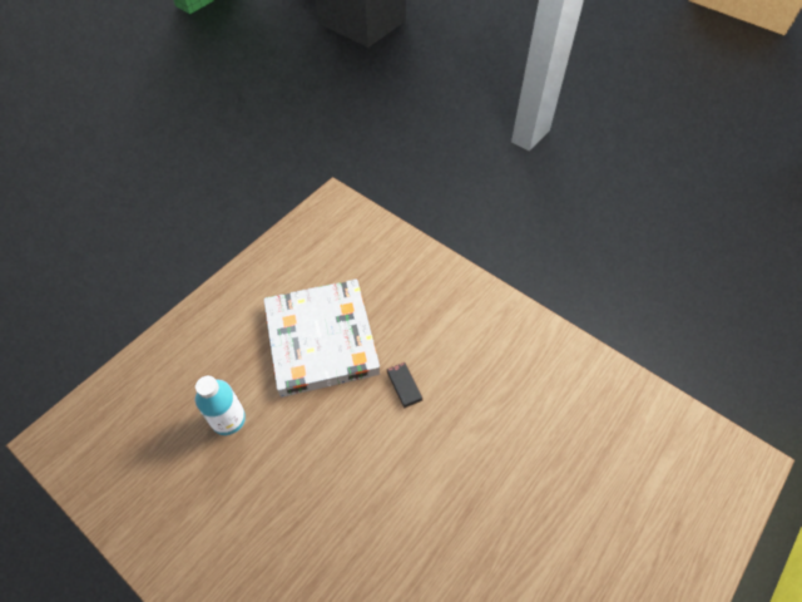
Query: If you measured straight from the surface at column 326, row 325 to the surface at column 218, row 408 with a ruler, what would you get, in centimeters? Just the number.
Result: 25.0
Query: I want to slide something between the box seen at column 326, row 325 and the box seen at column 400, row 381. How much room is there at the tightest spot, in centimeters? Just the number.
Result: 1.3
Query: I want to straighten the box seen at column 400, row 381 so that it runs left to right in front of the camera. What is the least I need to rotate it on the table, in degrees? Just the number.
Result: 66
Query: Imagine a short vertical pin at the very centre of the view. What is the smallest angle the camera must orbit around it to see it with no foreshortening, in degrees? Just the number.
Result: 56
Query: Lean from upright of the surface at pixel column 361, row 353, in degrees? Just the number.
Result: 90
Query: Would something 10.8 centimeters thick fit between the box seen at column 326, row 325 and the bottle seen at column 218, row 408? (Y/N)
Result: N
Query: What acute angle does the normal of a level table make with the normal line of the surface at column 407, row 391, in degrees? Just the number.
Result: 1
